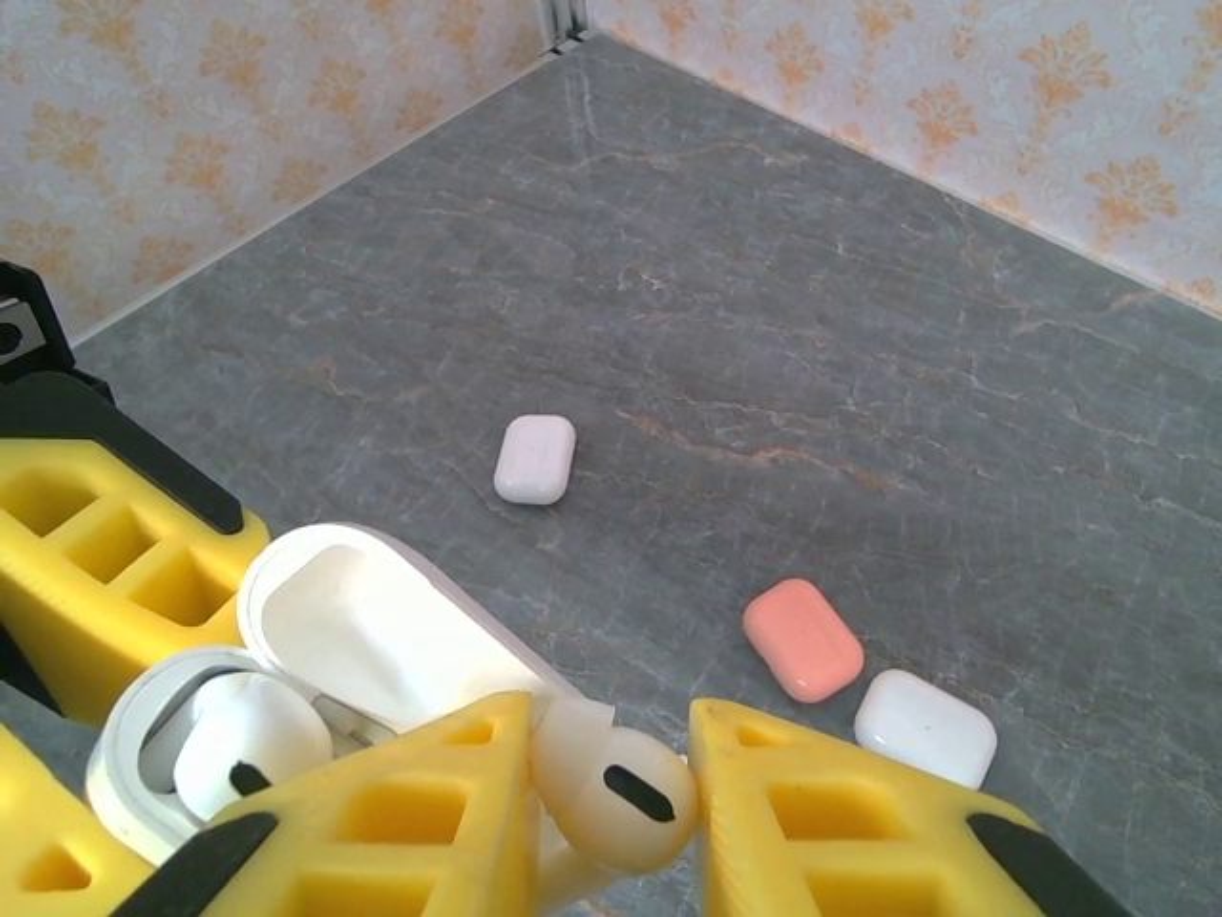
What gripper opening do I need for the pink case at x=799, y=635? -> 5.8 centimetres
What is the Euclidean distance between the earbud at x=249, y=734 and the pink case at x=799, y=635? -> 32.8 centimetres
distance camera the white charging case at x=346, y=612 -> 9.1 centimetres
